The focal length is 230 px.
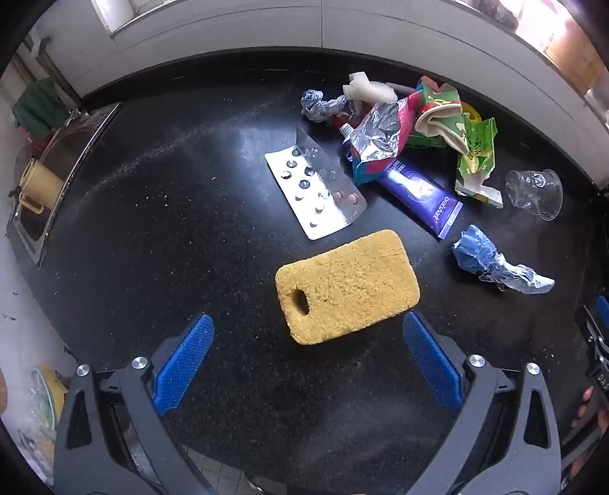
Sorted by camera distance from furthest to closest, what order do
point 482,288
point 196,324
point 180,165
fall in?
point 180,165 > point 482,288 > point 196,324

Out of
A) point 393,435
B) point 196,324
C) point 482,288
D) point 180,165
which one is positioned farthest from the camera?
point 180,165

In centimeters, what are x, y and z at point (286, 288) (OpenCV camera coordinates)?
(-1.4, 2.7, 17.1)

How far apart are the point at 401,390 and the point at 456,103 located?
0.281 metres

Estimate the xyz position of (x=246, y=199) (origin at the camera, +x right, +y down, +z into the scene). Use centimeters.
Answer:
(-5.8, -5.2, 22.2)

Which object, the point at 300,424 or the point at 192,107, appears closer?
the point at 300,424

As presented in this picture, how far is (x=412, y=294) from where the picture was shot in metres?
0.162

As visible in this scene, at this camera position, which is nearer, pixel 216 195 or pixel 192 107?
pixel 216 195

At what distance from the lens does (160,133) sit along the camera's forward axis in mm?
265

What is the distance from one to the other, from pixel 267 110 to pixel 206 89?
13.9 cm

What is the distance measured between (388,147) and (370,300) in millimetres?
136

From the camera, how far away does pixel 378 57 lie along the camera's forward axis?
0.707 ft

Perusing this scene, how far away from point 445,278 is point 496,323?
8.5 centimetres

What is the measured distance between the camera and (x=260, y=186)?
225 mm

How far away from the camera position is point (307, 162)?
0.229 m

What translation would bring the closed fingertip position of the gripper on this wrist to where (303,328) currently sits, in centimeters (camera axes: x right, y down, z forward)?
(-0.1, 2.0, 3.0)

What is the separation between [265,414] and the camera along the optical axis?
6.54 inches

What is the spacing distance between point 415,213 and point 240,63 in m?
0.336

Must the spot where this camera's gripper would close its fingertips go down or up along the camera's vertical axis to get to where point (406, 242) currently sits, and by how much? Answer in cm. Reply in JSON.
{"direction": "up", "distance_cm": 4.3}

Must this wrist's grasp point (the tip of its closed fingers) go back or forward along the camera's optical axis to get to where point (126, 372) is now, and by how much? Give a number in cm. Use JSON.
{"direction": "back", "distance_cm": 7.5}

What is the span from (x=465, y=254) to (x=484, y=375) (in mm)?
153

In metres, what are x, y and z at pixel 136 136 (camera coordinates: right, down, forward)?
(-0.274, -0.187, 0.270)

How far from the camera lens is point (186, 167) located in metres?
0.240

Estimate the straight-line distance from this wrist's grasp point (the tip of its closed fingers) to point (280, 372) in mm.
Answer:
84

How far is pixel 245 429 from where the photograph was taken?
0.161m

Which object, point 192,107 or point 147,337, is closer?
point 147,337

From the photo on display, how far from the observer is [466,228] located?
20.4 centimetres
